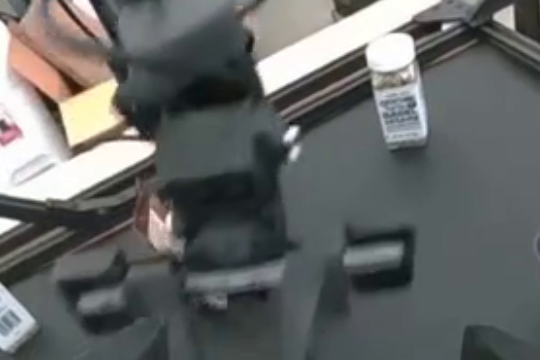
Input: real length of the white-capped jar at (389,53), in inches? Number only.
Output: 4.4
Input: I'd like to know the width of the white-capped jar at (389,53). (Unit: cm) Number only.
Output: 4.5
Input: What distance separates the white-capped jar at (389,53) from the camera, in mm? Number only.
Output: 590
